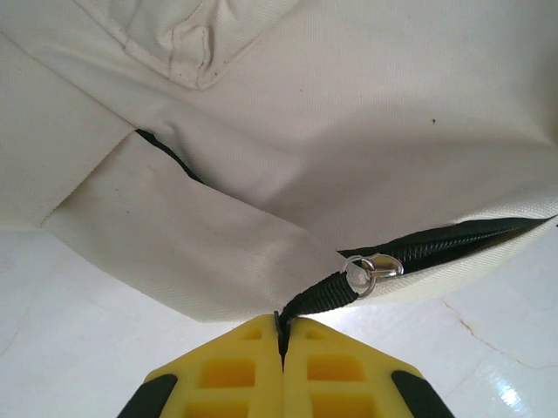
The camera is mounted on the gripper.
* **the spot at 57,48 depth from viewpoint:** 14.0 centimeters
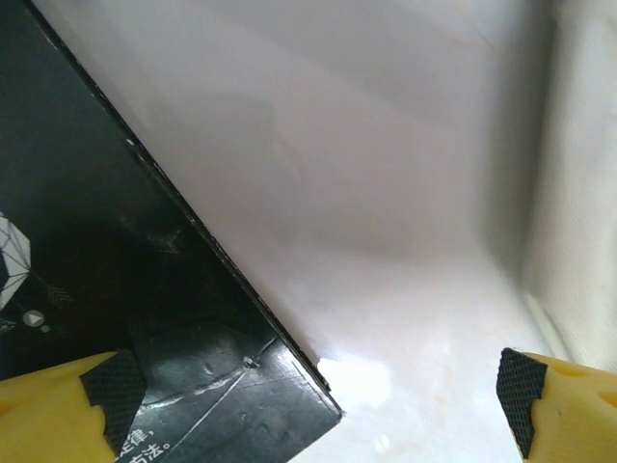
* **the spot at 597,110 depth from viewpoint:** 10.8 centimeters
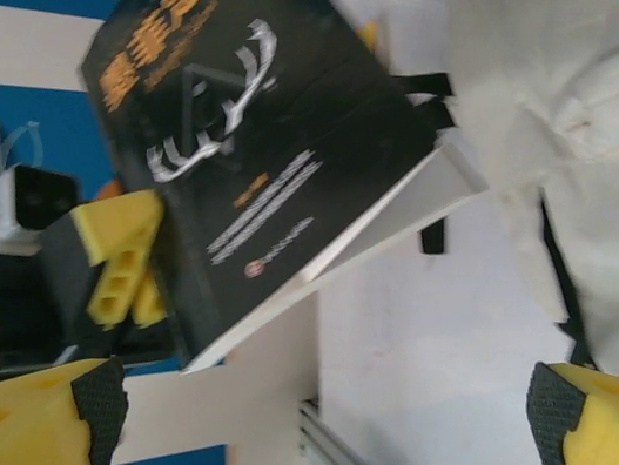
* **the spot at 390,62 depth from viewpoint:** 49.4 centimeters
